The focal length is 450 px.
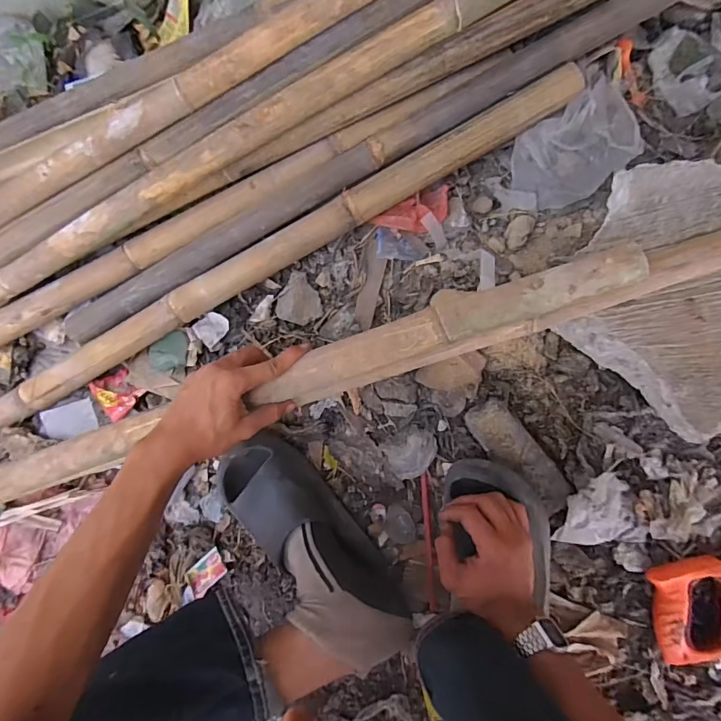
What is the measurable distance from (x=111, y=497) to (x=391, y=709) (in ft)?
1.537

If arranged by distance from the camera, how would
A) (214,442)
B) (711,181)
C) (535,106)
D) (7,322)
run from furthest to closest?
(7,322) > (535,106) > (711,181) > (214,442)

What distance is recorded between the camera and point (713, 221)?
493 mm

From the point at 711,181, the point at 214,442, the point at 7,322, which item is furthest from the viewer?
the point at 7,322

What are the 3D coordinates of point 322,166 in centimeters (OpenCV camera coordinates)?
(-5.0, -25.7, 58.6)

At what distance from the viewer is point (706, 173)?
1.583 ft

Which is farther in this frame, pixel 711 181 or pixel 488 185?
pixel 488 185

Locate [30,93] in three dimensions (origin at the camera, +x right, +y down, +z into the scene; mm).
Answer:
(-550, -446, 738)

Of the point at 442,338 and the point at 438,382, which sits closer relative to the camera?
the point at 442,338

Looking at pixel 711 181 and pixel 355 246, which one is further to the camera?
pixel 355 246

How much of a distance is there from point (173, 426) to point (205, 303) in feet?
0.829

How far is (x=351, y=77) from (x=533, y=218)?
289 millimetres

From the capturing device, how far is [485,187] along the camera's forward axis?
0.612 m

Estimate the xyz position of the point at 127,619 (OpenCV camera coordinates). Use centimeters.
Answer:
(-33.1, 36.7, 64.9)

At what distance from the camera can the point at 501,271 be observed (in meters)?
0.591

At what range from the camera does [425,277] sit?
0.605 metres

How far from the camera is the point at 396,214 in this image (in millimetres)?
612

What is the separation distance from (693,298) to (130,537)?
61.0cm

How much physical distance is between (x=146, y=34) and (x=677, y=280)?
0.829 metres

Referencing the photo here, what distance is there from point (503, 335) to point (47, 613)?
467 millimetres

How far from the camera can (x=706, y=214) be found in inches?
19.43

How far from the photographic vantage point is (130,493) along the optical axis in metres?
0.386

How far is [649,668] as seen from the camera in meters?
0.562
